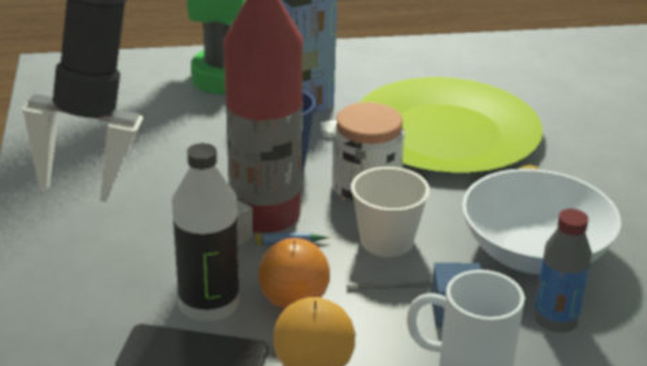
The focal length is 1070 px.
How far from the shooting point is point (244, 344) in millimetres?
1100

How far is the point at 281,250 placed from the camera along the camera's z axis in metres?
1.132

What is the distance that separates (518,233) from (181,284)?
0.413 meters

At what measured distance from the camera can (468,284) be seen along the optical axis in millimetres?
1063

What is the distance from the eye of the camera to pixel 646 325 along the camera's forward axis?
1151mm

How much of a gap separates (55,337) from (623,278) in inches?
24.74

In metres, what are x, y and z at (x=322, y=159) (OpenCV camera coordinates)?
(-0.001, -0.031, 1.417)

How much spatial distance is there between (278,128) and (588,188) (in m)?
0.377

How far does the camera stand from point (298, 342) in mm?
1028

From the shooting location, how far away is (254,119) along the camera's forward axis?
3.910 feet

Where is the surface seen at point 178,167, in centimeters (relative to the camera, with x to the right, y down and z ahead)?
(-18.8, -2.0, 139.3)

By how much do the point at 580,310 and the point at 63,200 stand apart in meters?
0.632

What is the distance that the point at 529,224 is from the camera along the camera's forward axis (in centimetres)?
129.3

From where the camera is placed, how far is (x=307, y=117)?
1333mm
